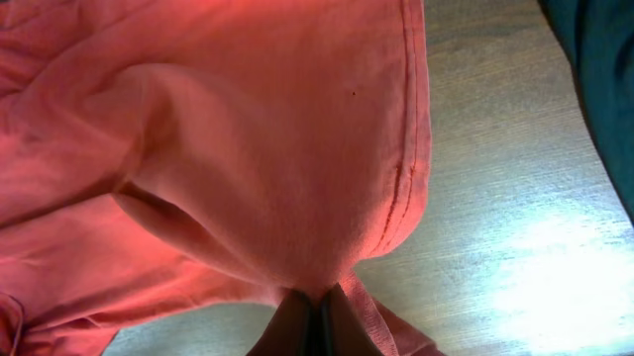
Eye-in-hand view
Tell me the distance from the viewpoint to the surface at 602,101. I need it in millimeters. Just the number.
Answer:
263
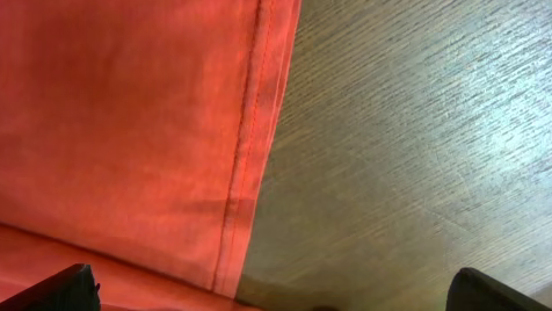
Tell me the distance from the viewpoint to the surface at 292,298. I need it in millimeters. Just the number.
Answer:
225
